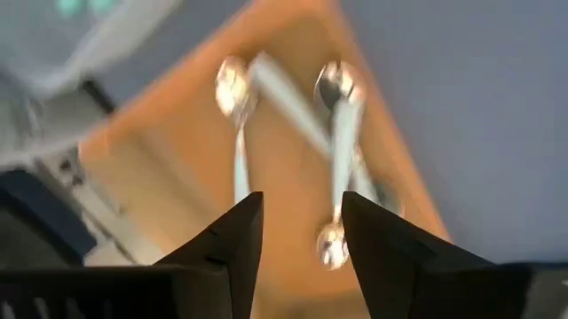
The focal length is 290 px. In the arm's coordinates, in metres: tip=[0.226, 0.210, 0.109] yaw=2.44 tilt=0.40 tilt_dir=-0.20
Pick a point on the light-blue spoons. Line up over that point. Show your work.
Light-blue spoons: at (342, 133)
Spot straight below the gripper: (349, 118)
Offset right in the picture ≈ -0.004 m
Offset up in the picture ≈ -0.011 m
Picture right, in the arm's axes = (cos(yaw), sin(yaw)) = (cos(2.44), sin(2.44)) = (-0.764, 0.645)
Picture up, in the arm's axes = (-sin(yaw), cos(yaw)) = (-0.645, -0.764)
Move = offset right · picture right + offset up · picture up = -0.004 · (-0.764, 0.645) + (-0.011) · (-0.645, -0.764) = (0.010, 0.006) m
New position = tip + move = (0.226, 0.210) + (0.010, 0.006) = (0.236, 0.216) m
Length of the move = √(0.010² + 0.006²) = 0.012 m
Lined up to begin with (within 0.02 m)? 0.012 < 0.02, so yes
